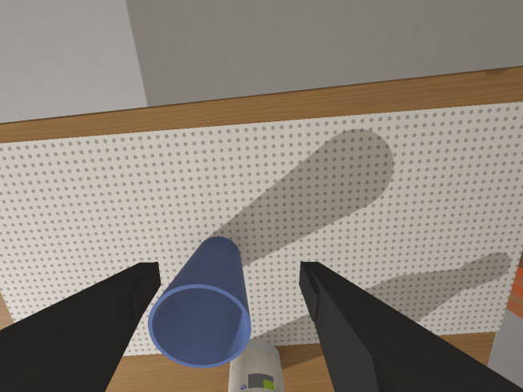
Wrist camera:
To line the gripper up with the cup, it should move 3 cm left and 9 cm down.
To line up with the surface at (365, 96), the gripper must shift right.
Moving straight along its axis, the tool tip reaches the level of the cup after 7 cm.
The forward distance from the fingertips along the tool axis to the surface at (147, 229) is 13 cm.
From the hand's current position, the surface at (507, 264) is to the right.
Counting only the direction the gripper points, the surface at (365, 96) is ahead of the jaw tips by 13 cm.
